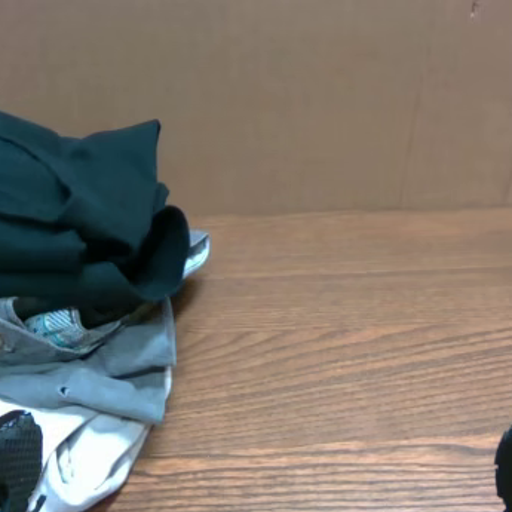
- to reach the black cloth at <31, 217> do the jaws go right?
a. No
b. Yes
- a
- Checking: how far is the black cloth at <31, 217> from my camera right now?
a. 418 millimeters
b. 156 millimeters
c. 255 millimeters
d. 685 millimeters
- c
